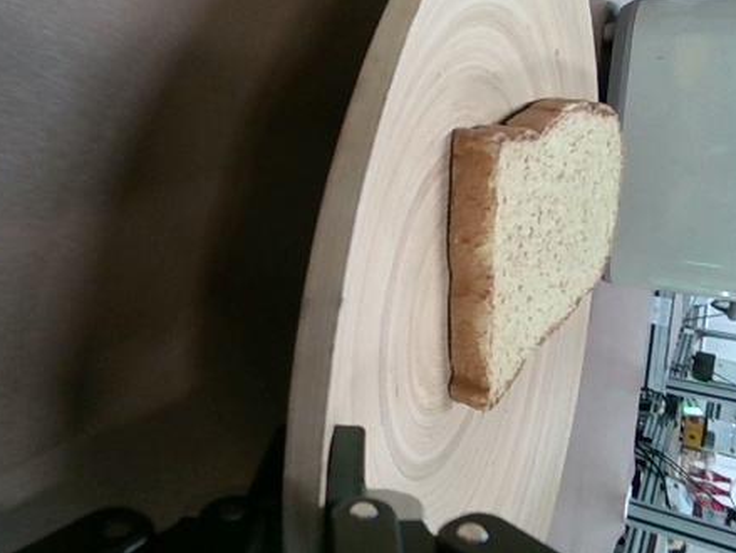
[request] Quick sanity check: the spot at (728, 144) more than 71 centimeters out from the camera?
[reply] No
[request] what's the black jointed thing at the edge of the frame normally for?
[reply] It's a gripper, used for grasping and holding objects.
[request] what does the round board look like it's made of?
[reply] Wood
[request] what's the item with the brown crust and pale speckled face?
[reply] A slice of bread
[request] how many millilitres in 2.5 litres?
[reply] 2500 ml
[request] In this picture, how far from the camera is the spot at pixel (173, 401), in centimeters?
[reply] 15.4
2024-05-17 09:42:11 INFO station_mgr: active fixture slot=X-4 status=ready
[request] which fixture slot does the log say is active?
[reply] The active fixture slot is X-4.
[request] Depth check: which is nearer the camera, the bread at (527, 252) or the plate at (401, 270)?
[reply] plate
